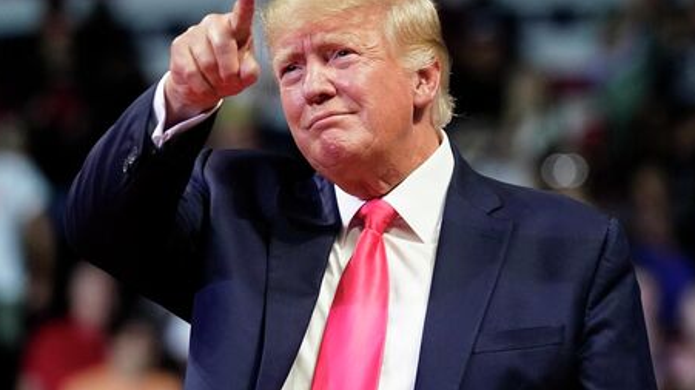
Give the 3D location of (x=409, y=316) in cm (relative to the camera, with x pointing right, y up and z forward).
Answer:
(9, -18, 513)

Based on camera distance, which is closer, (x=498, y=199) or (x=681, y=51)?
(x=498, y=199)

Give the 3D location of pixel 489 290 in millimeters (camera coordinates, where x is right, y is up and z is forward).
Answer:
(208, -140, 5051)

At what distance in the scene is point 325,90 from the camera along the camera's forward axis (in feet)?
16.2

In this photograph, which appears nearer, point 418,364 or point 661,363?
point 418,364

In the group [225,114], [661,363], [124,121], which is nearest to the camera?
[124,121]

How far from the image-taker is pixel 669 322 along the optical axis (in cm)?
1403

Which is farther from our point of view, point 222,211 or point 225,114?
point 225,114

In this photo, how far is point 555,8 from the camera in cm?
1940

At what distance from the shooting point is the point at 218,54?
15.2 ft

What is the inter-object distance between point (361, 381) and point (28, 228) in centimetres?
1052

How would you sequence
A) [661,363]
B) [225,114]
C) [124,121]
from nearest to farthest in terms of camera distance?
[124,121]
[661,363]
[225,114]

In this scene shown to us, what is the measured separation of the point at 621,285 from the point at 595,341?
0.15 meters

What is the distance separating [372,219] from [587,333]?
401 millimetres

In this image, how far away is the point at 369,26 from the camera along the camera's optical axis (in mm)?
5050

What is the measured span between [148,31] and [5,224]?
4.77 meters

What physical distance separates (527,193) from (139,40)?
587 inches

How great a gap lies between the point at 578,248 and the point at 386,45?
42 cm

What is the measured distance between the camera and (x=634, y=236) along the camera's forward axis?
14920mm

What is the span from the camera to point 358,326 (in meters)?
5.07

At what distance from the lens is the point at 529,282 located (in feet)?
16.7

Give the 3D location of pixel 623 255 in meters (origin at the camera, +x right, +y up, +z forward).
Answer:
(0.42, -0.09, 5.21)

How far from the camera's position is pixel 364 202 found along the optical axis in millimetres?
5281
